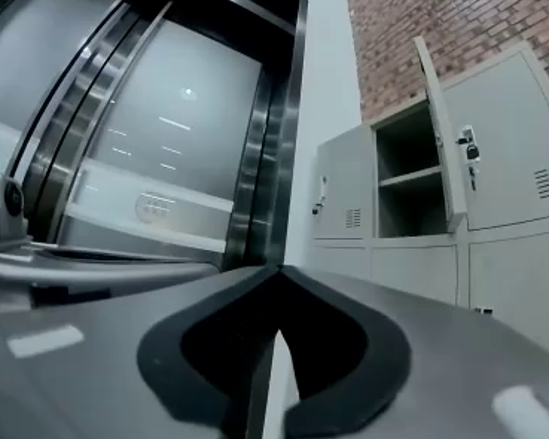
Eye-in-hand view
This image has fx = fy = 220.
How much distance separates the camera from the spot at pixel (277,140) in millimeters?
around 1024 millimeters

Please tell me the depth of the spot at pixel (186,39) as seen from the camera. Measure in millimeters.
around 955 millimeters

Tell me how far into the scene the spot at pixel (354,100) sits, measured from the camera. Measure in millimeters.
around 1294 millimeters

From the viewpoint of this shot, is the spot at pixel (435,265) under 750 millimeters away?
yes

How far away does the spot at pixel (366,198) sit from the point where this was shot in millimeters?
around 763 millimeters

